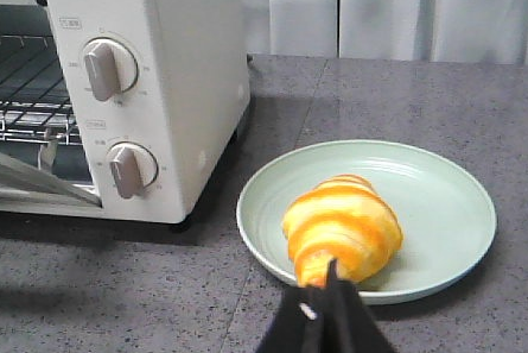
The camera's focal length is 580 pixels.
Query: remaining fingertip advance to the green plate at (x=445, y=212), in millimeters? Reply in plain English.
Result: The forward offset of the green plate from the gripper's fingertips along the approach axis is 331 millimetres.
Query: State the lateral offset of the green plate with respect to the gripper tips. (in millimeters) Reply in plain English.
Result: Lining my fingers up with the green plate takes a sideways move of 103 millimetres right.
